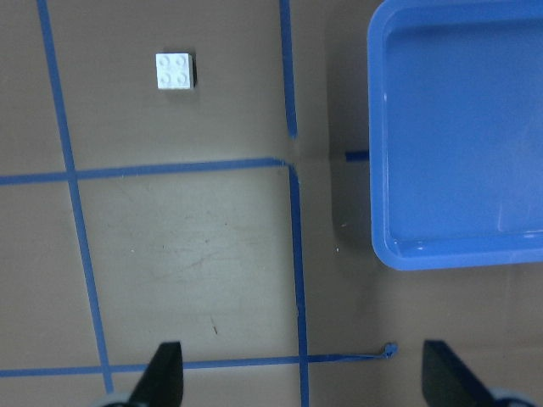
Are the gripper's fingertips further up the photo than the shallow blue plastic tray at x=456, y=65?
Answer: Nope.
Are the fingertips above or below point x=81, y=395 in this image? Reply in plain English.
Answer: The fingertips appear above point x=81, y=395 in the image.
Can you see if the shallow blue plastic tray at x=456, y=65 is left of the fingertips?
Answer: Nope.
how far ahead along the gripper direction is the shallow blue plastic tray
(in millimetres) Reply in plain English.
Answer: Depth-wise, along the approach, the shallow blue plastic tray lies in front of the fingers by 259 mm.
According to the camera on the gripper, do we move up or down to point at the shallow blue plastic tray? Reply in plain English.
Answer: In the wrist camera image, pointing straight at the shallow blue plastic tray requires the gripper to move up.
